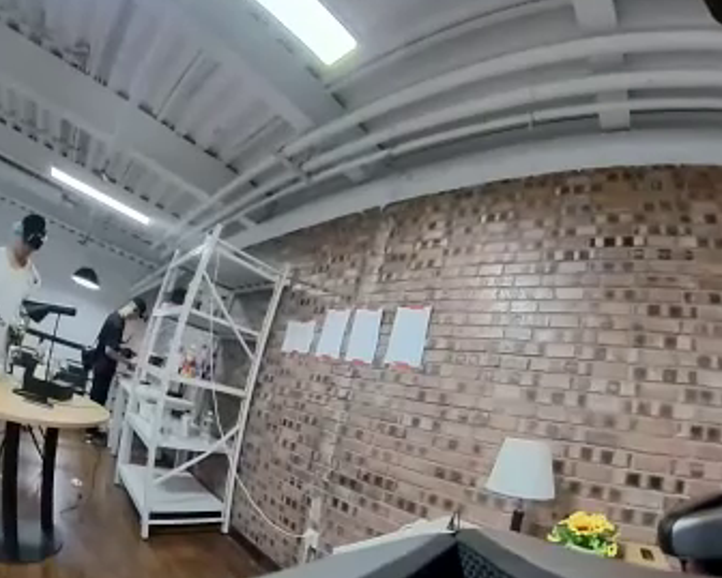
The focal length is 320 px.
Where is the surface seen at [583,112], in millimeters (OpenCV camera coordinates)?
(899, -837, 1185)

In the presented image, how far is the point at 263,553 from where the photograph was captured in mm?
1576

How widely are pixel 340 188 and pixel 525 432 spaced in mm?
2243

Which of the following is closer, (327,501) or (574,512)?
(574,512)

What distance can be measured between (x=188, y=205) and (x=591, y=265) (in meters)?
4.261

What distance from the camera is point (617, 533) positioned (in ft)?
1.962

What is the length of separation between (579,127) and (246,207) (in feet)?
8.932

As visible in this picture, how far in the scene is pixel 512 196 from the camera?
4.909ft

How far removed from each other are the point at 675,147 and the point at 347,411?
2.039 m

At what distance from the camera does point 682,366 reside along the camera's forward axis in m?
0.702

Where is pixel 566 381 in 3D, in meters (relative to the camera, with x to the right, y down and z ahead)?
(0.713, 0.304, 0.952)

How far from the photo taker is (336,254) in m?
2.258

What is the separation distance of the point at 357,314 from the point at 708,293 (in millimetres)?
1632

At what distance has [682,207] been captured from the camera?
3.009 ft

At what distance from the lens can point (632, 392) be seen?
780 mm

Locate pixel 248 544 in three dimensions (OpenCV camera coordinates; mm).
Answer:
(-821, 1546, 1688)

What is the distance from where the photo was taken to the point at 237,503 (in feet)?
6.263

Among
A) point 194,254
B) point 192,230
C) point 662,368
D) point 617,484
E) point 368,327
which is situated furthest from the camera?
point 192,230

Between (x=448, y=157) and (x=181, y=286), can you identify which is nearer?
(x=448, y=157)

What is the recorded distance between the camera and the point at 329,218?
2534 millimetres

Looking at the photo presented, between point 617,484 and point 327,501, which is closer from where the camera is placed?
point 617,484

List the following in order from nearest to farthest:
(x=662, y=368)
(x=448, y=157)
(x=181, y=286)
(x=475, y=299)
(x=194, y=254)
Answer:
(x=662, y=368)
(x=475, y=299)
(x=448, y=157)
(x=194, y=254)
(x=181, y=286)

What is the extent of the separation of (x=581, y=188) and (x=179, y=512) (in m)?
2.939
